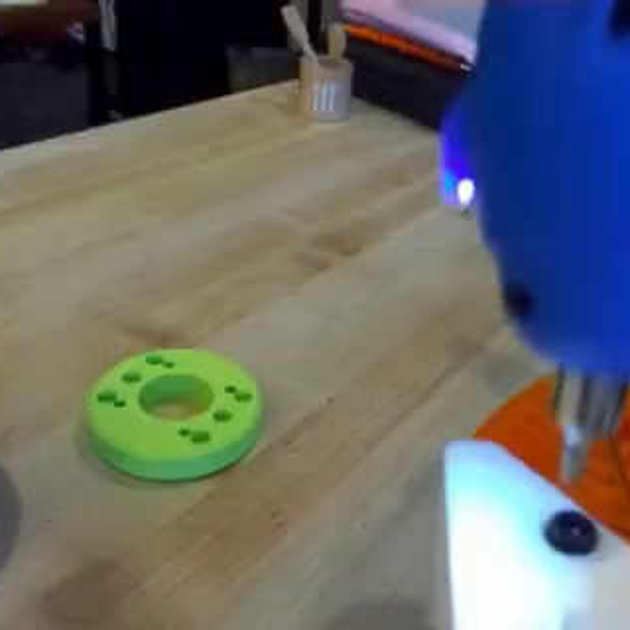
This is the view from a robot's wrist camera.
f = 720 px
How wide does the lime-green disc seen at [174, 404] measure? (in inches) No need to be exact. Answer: approx. 3 in
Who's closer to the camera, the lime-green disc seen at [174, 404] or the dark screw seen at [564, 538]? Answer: the dark screw
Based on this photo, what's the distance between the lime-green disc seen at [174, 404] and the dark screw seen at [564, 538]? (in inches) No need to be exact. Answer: approx. 13 in
